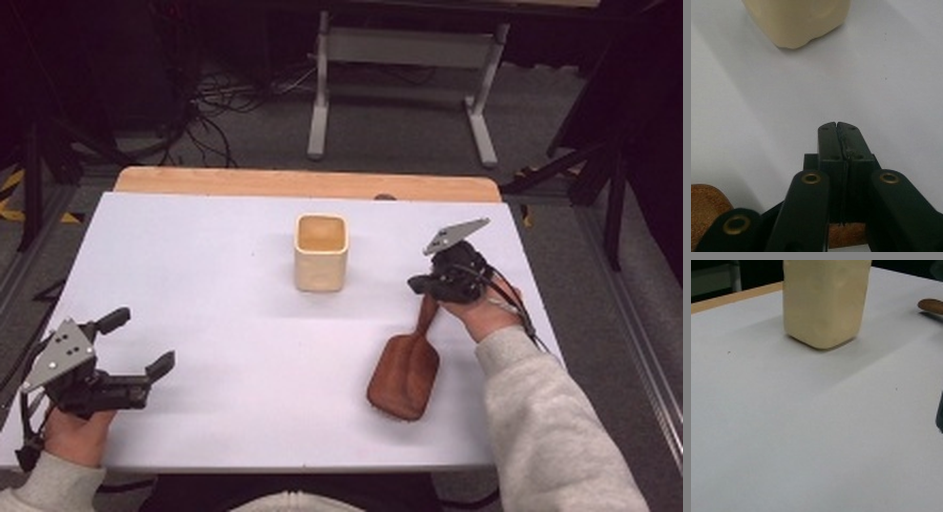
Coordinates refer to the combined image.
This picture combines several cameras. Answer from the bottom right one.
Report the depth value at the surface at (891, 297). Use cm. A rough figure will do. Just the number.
54
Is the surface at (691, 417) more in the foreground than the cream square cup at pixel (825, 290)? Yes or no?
Yes.
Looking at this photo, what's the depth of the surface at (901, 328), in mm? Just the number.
424
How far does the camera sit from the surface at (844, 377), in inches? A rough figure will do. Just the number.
12
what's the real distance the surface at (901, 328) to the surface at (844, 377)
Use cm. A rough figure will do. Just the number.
16
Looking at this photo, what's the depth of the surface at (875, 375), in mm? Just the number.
319
